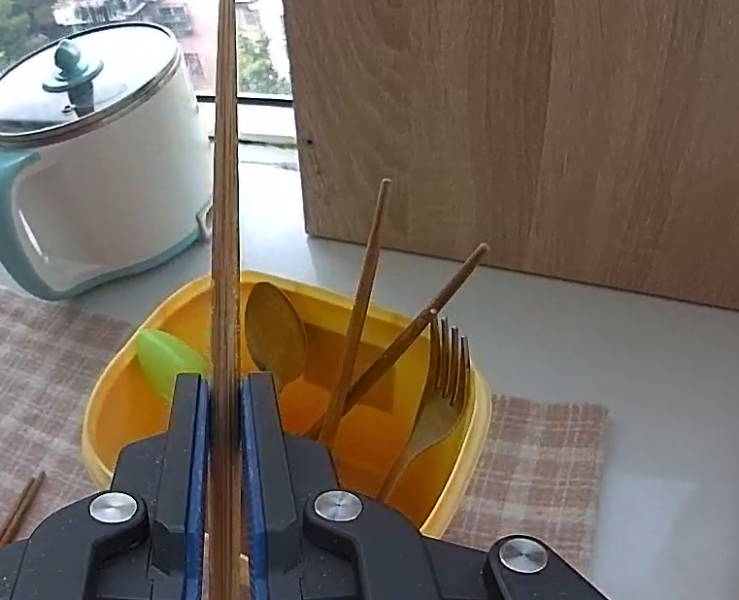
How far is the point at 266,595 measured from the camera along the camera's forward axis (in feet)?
0.24

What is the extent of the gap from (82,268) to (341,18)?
0.27 m

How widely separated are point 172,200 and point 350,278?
0.14 m

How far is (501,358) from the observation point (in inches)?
15.51

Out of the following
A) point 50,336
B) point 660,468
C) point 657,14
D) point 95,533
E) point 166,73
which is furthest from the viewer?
point 50,336

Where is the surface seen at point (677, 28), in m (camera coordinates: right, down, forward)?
(0.190, -0.147, 0.292)

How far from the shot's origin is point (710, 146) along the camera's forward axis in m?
0.33

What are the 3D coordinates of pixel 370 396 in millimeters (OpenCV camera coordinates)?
(1, 46, 287)

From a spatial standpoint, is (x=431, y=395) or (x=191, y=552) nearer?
(x=191, y=552)

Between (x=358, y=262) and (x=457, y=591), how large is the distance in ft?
1.27

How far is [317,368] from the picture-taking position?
28.9 centimetres

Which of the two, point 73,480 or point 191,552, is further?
point 73,480

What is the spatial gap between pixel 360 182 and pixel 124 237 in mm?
180

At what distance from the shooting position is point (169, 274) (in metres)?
0.45

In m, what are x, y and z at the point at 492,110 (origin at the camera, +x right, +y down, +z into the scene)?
(0.082, -0.116, 0.362)

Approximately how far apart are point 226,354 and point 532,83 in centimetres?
29.2

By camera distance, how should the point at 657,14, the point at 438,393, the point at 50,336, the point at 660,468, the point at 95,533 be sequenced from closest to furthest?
the point at 95,533 → the point at 438,393 → the point at 657,14 → the point at 660,468 → the point at 50,336

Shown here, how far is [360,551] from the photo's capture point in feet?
0.25

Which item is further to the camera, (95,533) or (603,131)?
(603,131)

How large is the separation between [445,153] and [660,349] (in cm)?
20.6

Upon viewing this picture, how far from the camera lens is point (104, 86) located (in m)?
0.36

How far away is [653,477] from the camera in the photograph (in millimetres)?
331

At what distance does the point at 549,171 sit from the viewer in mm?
379
